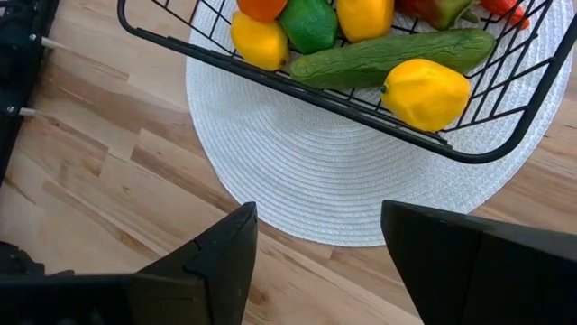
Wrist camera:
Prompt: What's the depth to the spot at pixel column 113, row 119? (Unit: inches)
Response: 15.1 inches

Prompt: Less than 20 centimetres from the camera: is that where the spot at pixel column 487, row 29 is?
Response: no

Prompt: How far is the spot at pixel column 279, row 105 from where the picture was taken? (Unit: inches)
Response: 12.2 inches

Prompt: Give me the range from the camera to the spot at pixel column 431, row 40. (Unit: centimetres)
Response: 23.3 centimetres

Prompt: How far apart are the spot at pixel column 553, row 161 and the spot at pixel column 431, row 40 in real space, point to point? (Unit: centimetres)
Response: 14.3 centimetres

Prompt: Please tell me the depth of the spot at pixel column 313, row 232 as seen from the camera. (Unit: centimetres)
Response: 29.6 centimetres

